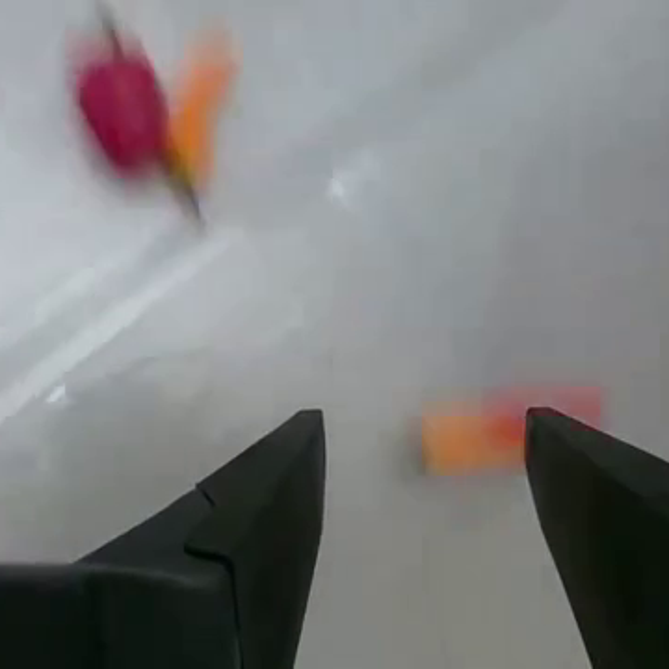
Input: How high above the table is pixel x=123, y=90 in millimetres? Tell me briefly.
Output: Its height is 24 mm.
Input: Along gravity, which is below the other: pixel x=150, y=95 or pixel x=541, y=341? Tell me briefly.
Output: It's pixel x=541, y=341.
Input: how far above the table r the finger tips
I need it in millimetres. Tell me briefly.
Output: I'd estimate 104 mm.
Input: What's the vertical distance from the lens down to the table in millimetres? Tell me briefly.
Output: It's 202 mm up.
